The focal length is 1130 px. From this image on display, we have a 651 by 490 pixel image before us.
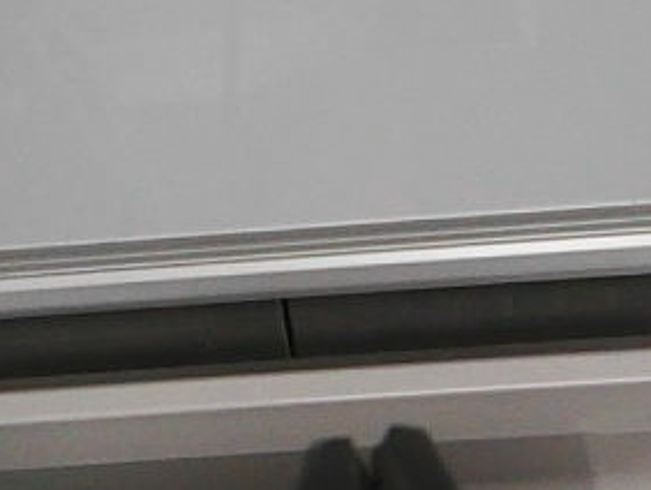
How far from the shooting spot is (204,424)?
32.2 cm

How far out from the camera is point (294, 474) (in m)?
0.344

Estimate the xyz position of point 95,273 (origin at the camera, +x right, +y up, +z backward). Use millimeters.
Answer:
(-60, -7, -299)

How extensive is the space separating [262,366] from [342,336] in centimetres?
2.6

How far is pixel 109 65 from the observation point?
0.886 feet

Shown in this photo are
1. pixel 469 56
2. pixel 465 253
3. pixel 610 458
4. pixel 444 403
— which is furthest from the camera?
pixel 610 458

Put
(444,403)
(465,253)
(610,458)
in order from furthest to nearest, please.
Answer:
(610,458)
(444,403)
(465,253)

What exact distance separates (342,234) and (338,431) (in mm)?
63

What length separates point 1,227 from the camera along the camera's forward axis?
11.67 inches

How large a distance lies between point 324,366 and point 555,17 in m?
0.126

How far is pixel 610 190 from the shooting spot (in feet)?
0.919

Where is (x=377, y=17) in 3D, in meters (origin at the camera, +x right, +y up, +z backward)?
(0.012, 0.053, -0.259)

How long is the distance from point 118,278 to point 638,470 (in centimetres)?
16.6

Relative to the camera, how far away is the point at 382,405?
0.315 meters

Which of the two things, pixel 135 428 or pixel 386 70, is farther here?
pixel 135 428

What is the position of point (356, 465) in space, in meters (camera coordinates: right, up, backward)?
(0.003, -0.020, -0.104)

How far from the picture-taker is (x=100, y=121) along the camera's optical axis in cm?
27.8

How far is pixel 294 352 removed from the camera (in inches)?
12.93

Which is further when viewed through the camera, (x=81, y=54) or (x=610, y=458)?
(x=610, y=458)

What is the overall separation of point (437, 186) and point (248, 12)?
64 millimetres

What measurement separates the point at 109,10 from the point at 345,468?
183mm

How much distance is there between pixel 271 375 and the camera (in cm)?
32.5

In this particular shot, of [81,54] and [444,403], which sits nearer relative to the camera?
[81,54]
